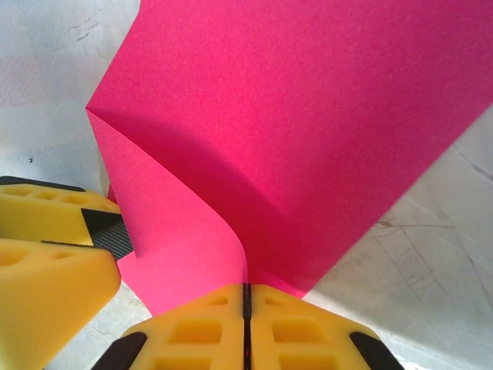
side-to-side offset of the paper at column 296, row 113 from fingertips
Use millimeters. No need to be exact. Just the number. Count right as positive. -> 13
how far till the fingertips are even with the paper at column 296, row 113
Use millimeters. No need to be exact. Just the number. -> 11
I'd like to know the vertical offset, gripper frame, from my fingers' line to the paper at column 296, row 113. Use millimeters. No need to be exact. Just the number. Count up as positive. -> 55
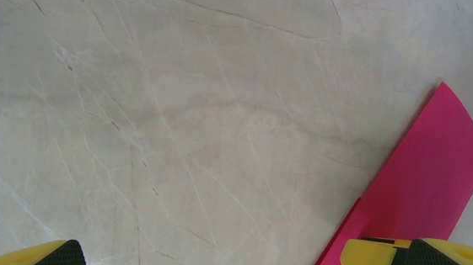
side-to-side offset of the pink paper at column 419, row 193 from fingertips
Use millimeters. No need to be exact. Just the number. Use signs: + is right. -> 128
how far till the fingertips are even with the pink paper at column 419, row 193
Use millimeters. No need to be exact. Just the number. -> 125
